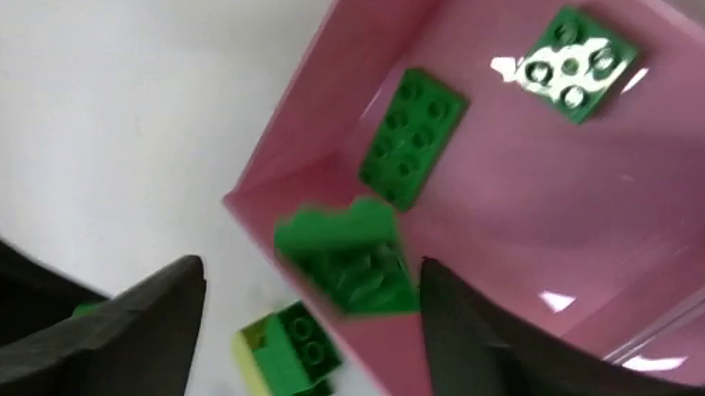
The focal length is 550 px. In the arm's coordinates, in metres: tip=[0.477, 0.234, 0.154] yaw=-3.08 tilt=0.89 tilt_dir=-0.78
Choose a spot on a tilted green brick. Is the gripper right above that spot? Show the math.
Tilted green brick: pixel (347, 257)
Going straight down, the gripper lands at: (503, 186)
Offset right in the image ≈ 0.012 m, after correcting for the viewing angle (in raw pixels, the point is left of the landing spot)
Offset up in the image ≈ 0.007 m, after correcting for the viewing angle (in raw pixels, the point is below the landing spot)
Image right, in the arm's axes = (cos(yaw), sin(yaw)) = (cos(-3.08), sin(-3.08)) = (-0.998, -0.062)
Image up, in the arm's axes = (-sin(yaw), cos(yaw)) = (0.062, -0.998)
Move = offset right × image right + offset up × image up = 0.012 × (-0.998, -0.062) + 0.007 × (0.062, -0.998) = (-0.012, -0.008) m
Goal = tip + move = (0.477, 0.234) + (-0.012, -0.008) = (0.465, 0.226) m
Length of the move = √((-0.012)² + (-0.008)²) = 0.014 m
Lined up (within 0.02 m)? 0.014 < 0.02, so yes
